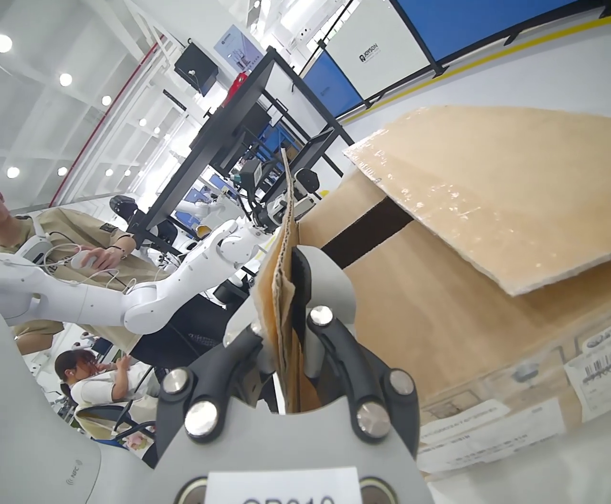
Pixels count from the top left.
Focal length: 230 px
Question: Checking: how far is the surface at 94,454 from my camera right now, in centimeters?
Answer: roughly 35 centimeters

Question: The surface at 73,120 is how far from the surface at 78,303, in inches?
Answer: roughly 228 inches

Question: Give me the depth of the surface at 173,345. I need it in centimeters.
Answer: roughly 86 centimeters

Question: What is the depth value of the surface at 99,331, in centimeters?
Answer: roughly 77 centimeters

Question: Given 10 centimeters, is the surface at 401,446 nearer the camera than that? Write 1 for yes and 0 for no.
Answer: 1

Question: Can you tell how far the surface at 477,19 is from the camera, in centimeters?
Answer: roughly 164 centimeters

